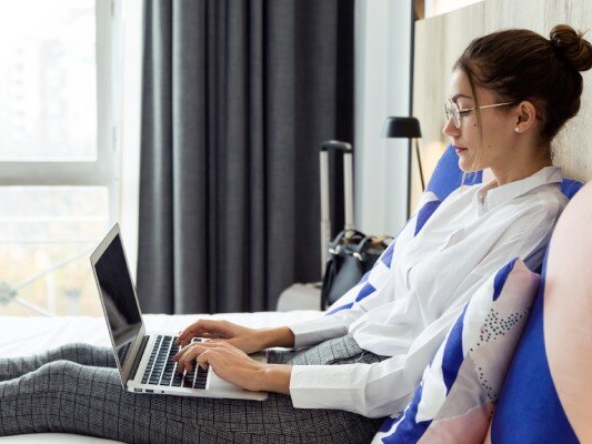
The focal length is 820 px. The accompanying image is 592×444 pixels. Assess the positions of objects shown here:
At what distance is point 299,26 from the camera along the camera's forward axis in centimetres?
337

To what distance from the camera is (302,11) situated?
3.37 m

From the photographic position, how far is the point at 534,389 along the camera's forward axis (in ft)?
3.48

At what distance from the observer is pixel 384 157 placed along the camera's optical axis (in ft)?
11.0

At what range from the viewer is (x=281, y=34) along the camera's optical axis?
127 inches

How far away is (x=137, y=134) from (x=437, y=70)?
131cm

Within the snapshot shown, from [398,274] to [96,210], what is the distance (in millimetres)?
2148

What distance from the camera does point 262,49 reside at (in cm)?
328

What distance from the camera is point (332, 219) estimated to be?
11.5 ft

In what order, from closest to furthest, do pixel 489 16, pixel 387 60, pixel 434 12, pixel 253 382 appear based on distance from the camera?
1. pixel 253 382
2. pixel 489 16
3. pixel 434 12
4. pixel 387 60

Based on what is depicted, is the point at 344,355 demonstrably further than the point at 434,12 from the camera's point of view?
No

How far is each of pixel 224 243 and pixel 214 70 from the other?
0.70 meters

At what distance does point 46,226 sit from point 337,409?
242cm

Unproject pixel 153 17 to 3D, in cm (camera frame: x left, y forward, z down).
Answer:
(55, 318, -80)

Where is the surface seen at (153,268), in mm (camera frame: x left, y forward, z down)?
(575, 3296, 186)

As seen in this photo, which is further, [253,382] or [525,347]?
[253,382]

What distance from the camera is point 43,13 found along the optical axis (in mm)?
3261

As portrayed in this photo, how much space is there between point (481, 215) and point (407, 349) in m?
0.27

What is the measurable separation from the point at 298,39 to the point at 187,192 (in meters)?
0.79

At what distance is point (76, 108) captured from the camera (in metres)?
3.34

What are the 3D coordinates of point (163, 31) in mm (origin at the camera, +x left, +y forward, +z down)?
(514, 3171, -741)

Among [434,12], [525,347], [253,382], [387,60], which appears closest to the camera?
[525,347]

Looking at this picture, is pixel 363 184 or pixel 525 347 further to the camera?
pixel 363 184
